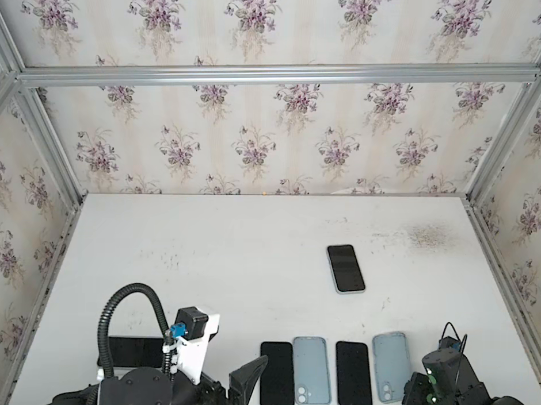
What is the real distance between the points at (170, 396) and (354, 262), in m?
0.74
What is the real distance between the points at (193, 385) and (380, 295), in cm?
62.6
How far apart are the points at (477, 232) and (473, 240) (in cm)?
5.5
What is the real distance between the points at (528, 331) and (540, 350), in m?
0.05
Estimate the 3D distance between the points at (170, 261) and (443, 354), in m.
0.68
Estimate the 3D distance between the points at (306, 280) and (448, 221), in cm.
46.6
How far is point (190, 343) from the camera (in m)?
0.49
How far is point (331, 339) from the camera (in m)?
0.95
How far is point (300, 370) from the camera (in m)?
0.90
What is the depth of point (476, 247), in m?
1.14
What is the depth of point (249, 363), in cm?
55.0
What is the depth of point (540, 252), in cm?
103.0
